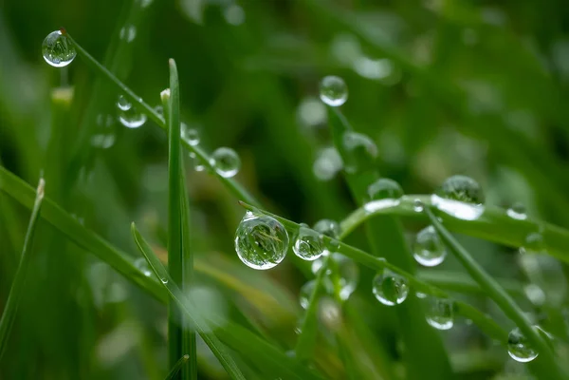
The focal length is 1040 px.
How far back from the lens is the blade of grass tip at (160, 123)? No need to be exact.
Roughly 2 in

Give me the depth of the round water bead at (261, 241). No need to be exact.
Roughly 2 in

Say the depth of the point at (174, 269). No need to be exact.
Roughly 2 in

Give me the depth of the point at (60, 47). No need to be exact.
Roughly 2 in

